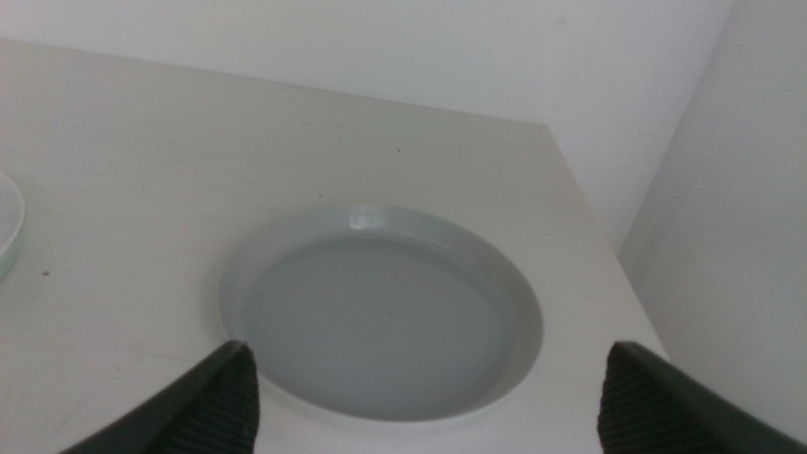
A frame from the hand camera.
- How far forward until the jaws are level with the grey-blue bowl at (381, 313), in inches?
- Around 7.9 inches to go.
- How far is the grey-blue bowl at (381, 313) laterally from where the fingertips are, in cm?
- Close to 2.1 centimeters left.
